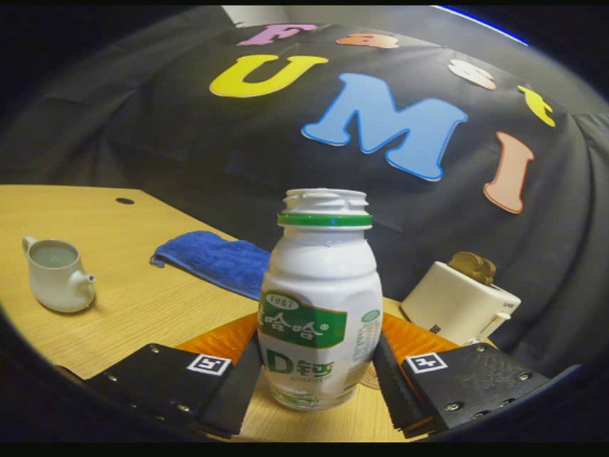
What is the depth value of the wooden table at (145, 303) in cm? 18.0 centimeters
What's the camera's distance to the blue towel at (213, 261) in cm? 31.2 centimeters
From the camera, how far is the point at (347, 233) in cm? 8.7 centimeters
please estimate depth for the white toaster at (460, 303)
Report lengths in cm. 26.3 centimeters
